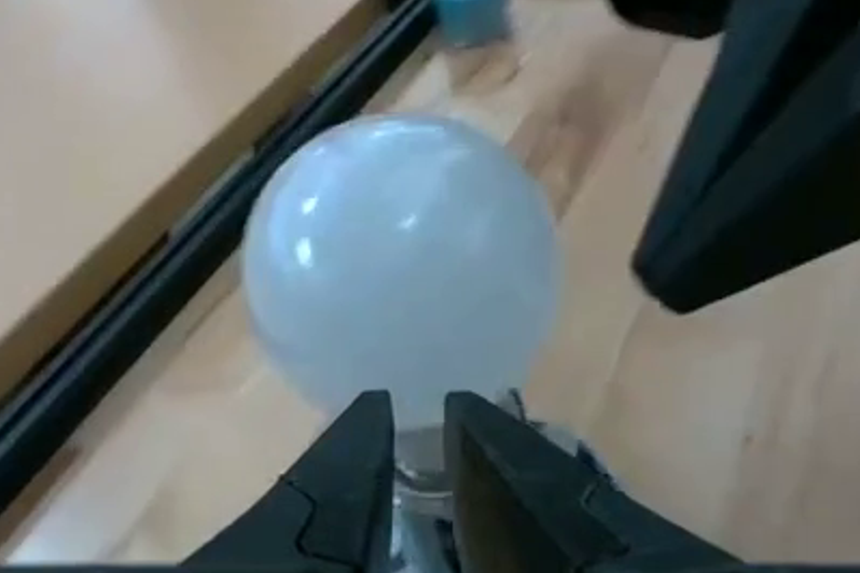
Input: Is the lightbulb's width under 20 mm? (Y/N)
Output: N
Input: Give me the depth of the lightbulb.
Output: approximately 116 mm
